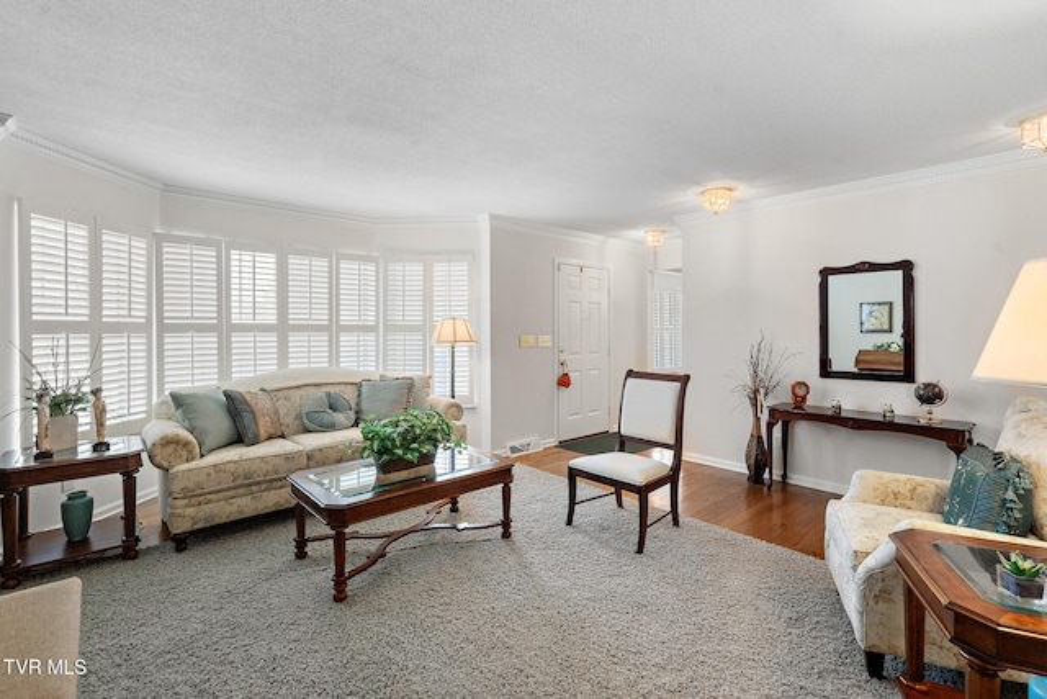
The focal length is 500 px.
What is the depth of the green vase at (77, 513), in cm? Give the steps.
Opposite edges: (76, 490), (76, 542)
Physical size ≈ 30.0 cm
Size in pixels = 542 - 490 = 52 px
Distance = focal length · physical size / size in pixels = 500 · 30.0 / 52 = 288.5 cm
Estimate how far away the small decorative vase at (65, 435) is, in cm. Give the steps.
Opposite edges: (64, 415), (64, 450)
Physical size ≈ 20.3 cm
Size in pixels = 450 - 415 = 35 px
Distance = focal length · physical size / size in pixels = 500 · 20.3 / 35 = 290.0 cm
